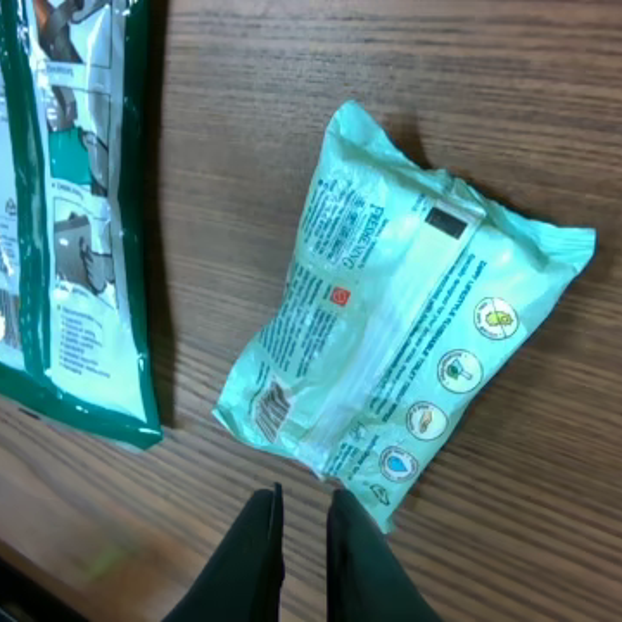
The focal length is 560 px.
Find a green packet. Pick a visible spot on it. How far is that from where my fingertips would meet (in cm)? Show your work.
Where the fingertips would meet: pixel (302, 515), depth: about 9.5 cm
Green packet: pixel (431, 277), depth: about 15.8 cm
Forward = object depth - fingertip depth = 15.8 - 9.5 = 6.3 cm
Right of the fingertips: about 3.6 cm
Down from the fingertips: about -4.4 cm
Distance = sqrt(forward^2 + right^2 + down^2) = sqrt(6.3^2 + 3.6^2 + (-4.4)^2) = 8.5 cm
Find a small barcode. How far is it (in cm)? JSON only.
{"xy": [272, 403], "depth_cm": 20.0}
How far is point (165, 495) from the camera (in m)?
0.287
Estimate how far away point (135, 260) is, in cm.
23.2
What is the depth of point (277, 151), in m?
0.196
